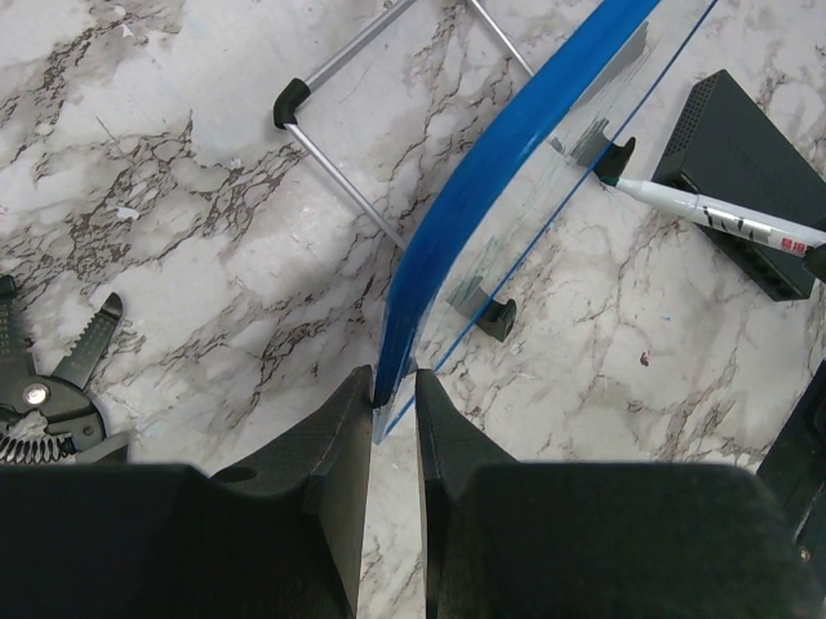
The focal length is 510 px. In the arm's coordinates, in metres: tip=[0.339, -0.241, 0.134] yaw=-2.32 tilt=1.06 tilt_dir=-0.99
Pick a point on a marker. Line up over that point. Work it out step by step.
Marker: pixel (790, 237)
Going straight down, the gripper lands at: (314, 382)
Gap right in the image ≈ 0.138 m
Gap up in the image ≈ 0.049 m
Image right, in the arm's axes = (cos(yaw), sin(yaw)) = (cos(-2.32), sin(-2.32)) = (-0.681, -0.732)
Image up, in the arm's axes = (-sin(yaw), cos(yaw)) = (0.732, -0.681)
Move = gap right · image right + gap up · image up = 0.138 · (-0.681, -0.732) + 0.049 · (0.732, -0.681) = (-0.058, -0.134) m
New position = tip + move = (0.339, -0.241) + (-0.058, -0.134) = (0.281, -0.375) m
Length of the move = √((-0.058)² + (-0.134)²) = 0.146 m
Already lined up (within 0.02 m)? 0.146 ≥ 0.02, so no
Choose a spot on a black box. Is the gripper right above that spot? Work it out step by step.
Black box: pixel (727, 154)
Going straight down, the gripper lands at: (314, 382)
Gap right in the image ≈ 0.282 m
Gap up in the image ≈ 0.160 m
Image right, in the arm's axes = (cos(yaw), sin(yaw)) = (cos(-2.32), sin(-2.32)) = (-0.681, -0.732)
Image up, in the arm's axes = (-sin(yaw), cos(yaw)) = (0.732, -0.681)
Move = gap right · image right + gap up · image up = 0.282 · (-0.681, -0.732) + 0.160 · (0.732, -0.681) = (-0.075, -0.315) m
New position = tip + move = (0.339, -0.241) + (-0.075, -0.315) = (0.264, -0.556) m
Length of the move = √((-0.075)² + (-0.315)²) = 0.324 m
Lined up (within 0.02 m)? 0.324 ≥ 0.02, so no
